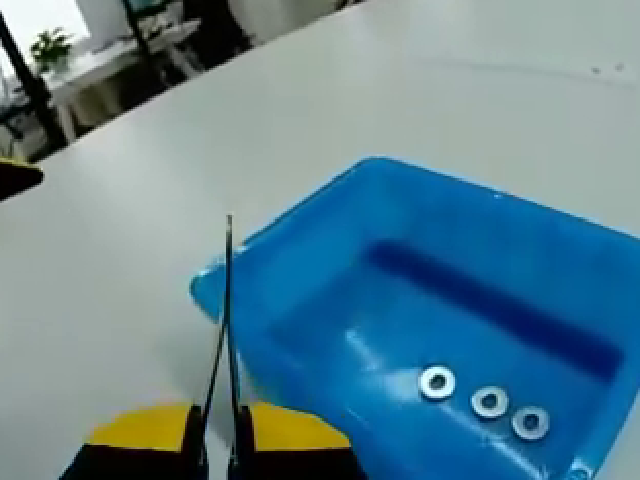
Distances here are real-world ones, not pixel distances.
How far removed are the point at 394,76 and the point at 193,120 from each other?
27.1 cm

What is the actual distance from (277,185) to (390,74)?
0.247 metres

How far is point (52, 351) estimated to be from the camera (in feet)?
0.779

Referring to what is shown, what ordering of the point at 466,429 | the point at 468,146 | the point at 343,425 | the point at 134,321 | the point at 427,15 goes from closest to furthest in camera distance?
the point at 343,425 → the point at 466,429 → the point at 134,321 → the point at 468,146 → the point at 427,15

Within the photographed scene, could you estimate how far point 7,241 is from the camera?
1.291 ft

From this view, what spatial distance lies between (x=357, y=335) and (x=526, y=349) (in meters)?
0.081

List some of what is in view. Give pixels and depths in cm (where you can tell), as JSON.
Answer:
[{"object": "tweezers", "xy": [228, 286]}, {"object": "container", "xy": [579, 286], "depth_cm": 15.9}]

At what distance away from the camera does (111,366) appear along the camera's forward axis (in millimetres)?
221

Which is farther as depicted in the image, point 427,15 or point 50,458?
point 427,15

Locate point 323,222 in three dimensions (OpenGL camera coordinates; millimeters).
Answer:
(2, 9, -220)

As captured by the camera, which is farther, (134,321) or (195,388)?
(134,321)

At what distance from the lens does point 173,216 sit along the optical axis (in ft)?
1.135

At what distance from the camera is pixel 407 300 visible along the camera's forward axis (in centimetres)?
21.5

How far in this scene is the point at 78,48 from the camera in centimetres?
345.4

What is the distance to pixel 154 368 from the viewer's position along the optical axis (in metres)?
0.216

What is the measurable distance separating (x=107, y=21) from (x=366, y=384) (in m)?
4.544

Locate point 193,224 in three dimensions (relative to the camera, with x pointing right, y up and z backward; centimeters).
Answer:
(-9.8, 1.1, -32.9)

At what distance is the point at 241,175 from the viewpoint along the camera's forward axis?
1.230 feet
